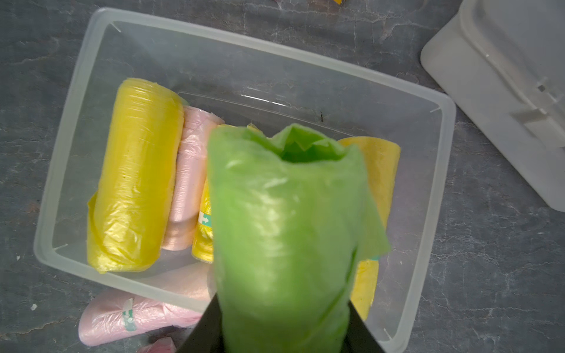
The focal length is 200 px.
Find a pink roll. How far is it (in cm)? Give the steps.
Location: (201, 120)
Edge pixels: (181, 249), (204, 111)
Size in the image = sqrt((204 - 181)^2 + (249 - 111)^2) = 140 px
Real size ≈ 13.3 cm
Depth = focal length * real size / size in the image = 200 * 13.3 / 140 = 19.0 cm
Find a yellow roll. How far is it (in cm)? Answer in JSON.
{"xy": [130, 202], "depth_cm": 15.5}
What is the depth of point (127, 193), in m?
0.154
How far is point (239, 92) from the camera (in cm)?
24.9
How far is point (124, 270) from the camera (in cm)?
15.3
